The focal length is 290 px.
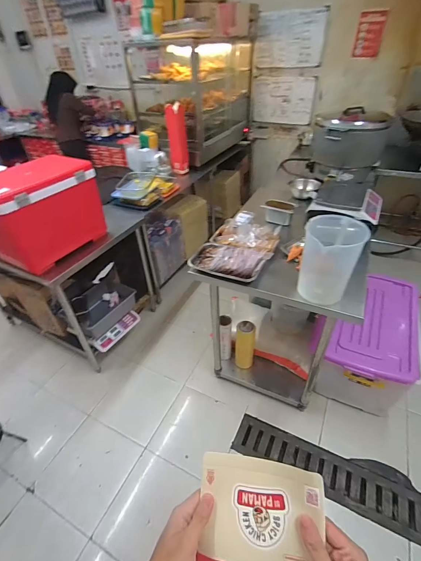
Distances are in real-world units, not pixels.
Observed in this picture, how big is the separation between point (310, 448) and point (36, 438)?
1434mm

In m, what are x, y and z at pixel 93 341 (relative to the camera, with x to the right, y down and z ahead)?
(-0.678, 0.358, 1.652)

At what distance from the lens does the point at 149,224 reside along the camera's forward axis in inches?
78.57

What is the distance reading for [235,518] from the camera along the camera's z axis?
0.40 metres

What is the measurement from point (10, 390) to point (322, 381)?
1.89 meters

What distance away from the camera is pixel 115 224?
194.9 centimetres

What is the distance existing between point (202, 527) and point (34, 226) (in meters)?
1.27

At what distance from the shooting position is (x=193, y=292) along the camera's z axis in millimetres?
2299

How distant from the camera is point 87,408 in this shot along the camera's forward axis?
1.65 metres

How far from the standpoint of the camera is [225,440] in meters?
1.50

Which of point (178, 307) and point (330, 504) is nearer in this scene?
point (330, 504)

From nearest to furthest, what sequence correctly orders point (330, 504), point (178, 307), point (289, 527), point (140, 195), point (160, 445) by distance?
1. point (289, 527)
2. point (330, 504)
3. point (160, 445)
4. point (140, 195)
5. point (178, 307)

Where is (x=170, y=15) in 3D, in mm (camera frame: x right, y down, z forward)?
(-294, -1959, 2135)

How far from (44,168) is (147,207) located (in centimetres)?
61.2

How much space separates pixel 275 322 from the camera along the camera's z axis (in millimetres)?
1722

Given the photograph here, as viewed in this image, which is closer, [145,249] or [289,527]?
[289,527]

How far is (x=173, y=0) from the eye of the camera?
213.5 cm

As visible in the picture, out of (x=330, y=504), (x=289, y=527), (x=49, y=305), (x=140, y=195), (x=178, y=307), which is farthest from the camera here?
(x=178, y=307)

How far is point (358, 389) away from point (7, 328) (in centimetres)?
250.2

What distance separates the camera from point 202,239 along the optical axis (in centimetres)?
233.1

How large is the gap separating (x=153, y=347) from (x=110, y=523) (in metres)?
0.96

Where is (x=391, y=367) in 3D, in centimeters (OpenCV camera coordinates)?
(83.6, 40.5, 133.4)

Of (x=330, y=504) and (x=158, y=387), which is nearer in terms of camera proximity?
(x=330, y=504)
